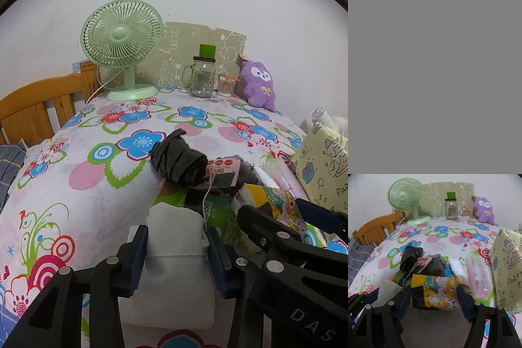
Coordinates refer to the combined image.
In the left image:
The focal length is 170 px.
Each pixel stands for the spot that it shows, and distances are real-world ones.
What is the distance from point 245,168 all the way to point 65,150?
284 millimetres

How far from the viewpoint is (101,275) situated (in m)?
0.059

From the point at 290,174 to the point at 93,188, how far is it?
26.6 centimetres

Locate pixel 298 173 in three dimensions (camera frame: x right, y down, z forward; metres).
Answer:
(0.207, -0.006, 0.219)

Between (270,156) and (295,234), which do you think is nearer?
(295,234)

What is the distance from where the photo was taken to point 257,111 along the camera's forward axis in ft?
1.505

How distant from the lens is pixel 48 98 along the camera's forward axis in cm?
50.5

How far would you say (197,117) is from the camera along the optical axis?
0.354m

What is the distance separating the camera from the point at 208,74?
17.29 inches

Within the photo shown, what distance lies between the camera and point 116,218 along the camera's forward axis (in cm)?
15.7

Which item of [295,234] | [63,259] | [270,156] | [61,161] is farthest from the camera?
[270,156]

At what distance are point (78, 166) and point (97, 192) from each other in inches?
2.71

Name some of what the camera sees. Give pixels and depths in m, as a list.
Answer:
- floral-print tablecloth (88, 171): 0.209 m
- folded white soft cloth (174, 235): 0.096 m

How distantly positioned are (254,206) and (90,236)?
0.148 m

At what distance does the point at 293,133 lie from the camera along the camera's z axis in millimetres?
372

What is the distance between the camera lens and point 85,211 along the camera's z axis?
16.1 cm

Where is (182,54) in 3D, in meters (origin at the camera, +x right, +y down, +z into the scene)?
(0.029, -0.457, 0.502)

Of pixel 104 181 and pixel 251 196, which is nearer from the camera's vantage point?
pixel 251 196
